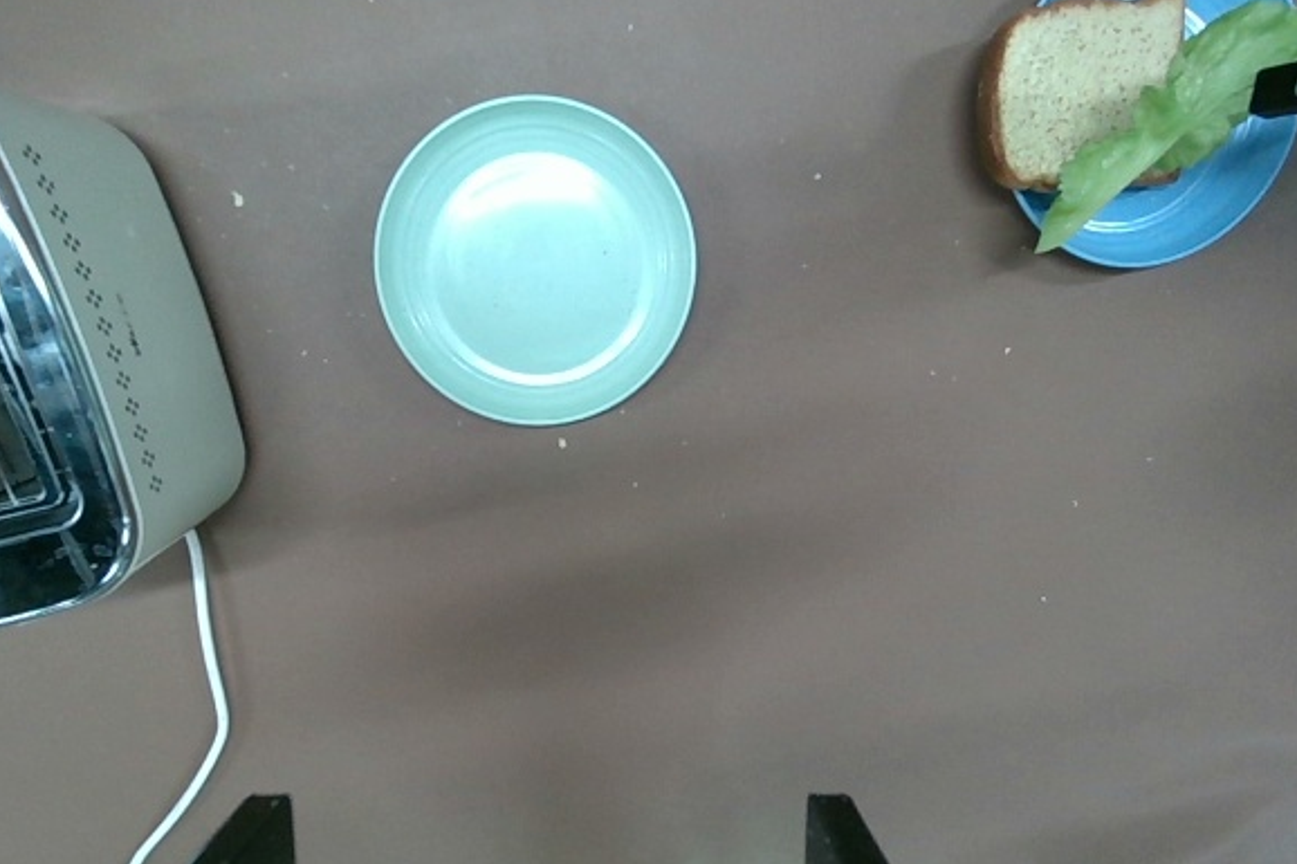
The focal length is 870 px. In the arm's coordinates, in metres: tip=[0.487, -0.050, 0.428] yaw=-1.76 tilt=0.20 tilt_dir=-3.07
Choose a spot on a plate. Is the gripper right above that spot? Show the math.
Plate: pixel (535, 261)
Going straight down, the gripper lands at: (556, 398)
Gap right in the picture ≈ -0.011 m
Gap up in the picture ≈ 0.088 m
Picture right, in the arm's axes = (cos(yaw), sin(yaw)) = (cos(-1.76), sin(-1.76)) = (-0.188, -0.982)
Picture up, in the arm's axes = (-sin(yaw), cos(yaw)) = (0.982, -0.188)
Move = gap right × picture right + gap up × picture up = -0.011 × (-0.188, -0.982) + 0.088 × (0.982, -0.188) = (0.088, -0.006) m
Goal = tip + move = (0.487, -0.050) + (0.088, -0.006) = (0.575, -0.056) m
Distance to move = √(0.088² + (-0.006)²) = 0.088 m
Lined up (within 0.02 m)? 0.088 ≥ 0.02, so no
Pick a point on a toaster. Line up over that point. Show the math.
Toaster: pixel (66, 434)
Going straight down, the gripper lands at: (556, 398)
Gap right in the picture ≈ -0.220 m
Gap up in the picture ≈ 0.024 m, after correcting for the viewing angle (in raw pixels, the point is below the landing spot)
Picture right, in the arm's axes = (cos(yaw), sin(yaw)) = (cos(-1.76), sin(-1.76)) = (-0.188, -0.982)
Picture up, in the arm's axes = (-sin(yaw), cos(yaw)) = (0.982, -0.188)
Move = gap right × picture right + gap up × picture up = -0.220 × (-0.188, -0.982) + 0.024 × (0.982, -0.188) = (0.065, 0.212) m
Goal = tip + move = (0.487, -0.050) + (0.065, 0.212) = (0.552, 0.162) m
Distance to move = √(0.065² + 0.212²) = 0.222 m
Lined up before the move (within 0.02 m)? 0.222 ≥ 0.02, so no
